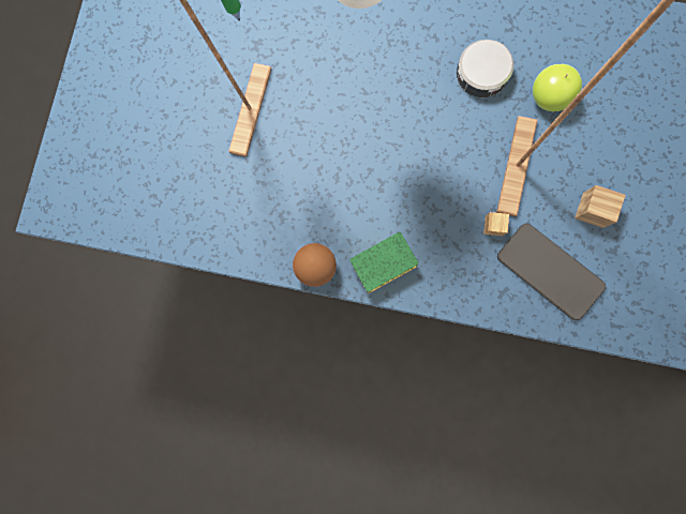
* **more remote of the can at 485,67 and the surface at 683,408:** surface at 683,408
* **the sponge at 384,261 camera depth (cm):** 69.7
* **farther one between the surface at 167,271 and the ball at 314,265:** surface at 167,271
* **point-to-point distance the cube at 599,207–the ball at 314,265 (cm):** 42.5
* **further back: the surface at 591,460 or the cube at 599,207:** surface at 591,460
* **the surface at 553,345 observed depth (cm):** 147.5
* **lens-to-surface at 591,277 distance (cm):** 69.8
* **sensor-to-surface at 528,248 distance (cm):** 71.0
